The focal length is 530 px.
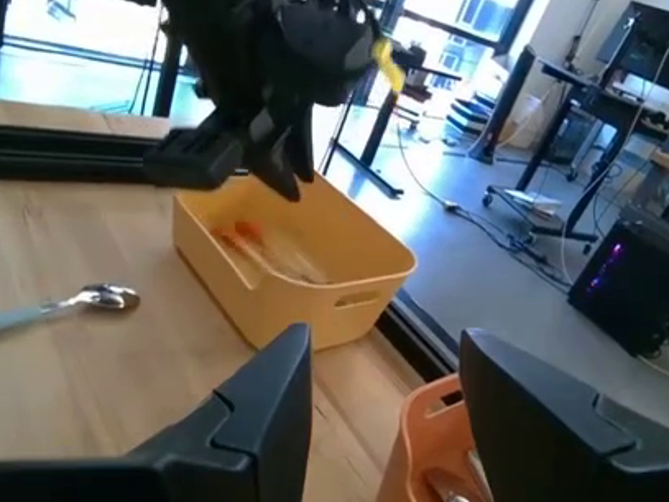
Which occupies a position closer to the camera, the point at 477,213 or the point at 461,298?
the point at 461,298

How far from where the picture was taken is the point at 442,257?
2743mm

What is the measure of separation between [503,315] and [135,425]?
2322 mm

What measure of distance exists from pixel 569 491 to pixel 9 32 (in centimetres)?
360.8

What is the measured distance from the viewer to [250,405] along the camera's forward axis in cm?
6.9

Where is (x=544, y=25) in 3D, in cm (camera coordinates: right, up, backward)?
(197.0, 210.7, -491.4)

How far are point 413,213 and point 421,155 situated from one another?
1.138 metres

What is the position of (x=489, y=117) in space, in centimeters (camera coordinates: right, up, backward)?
(138.3, 118.9, -472.2)

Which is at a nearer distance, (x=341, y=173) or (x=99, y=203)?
(x=99, y=203)

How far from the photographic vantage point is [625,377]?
90.82 inches

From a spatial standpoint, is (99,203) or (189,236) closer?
(189,236)

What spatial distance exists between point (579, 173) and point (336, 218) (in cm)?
460.5

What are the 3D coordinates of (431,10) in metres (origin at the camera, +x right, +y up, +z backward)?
(0.798, 1.969, -4.347)

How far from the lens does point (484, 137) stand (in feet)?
14.818

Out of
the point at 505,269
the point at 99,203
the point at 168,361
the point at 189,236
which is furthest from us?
the point at 505,269

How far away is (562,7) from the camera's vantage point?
488.3 centimetres

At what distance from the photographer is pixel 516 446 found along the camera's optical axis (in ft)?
0.254

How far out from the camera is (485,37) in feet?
15.715

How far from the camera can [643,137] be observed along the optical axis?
128.01 inches

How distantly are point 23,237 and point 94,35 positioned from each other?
316.9cm

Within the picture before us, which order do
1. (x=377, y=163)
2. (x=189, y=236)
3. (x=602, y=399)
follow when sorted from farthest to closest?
(x=377, y=163)
(x=189, y=236)
(x=602, y=399)

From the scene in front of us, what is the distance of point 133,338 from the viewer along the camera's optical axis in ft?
1.208

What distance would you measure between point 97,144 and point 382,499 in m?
0.454
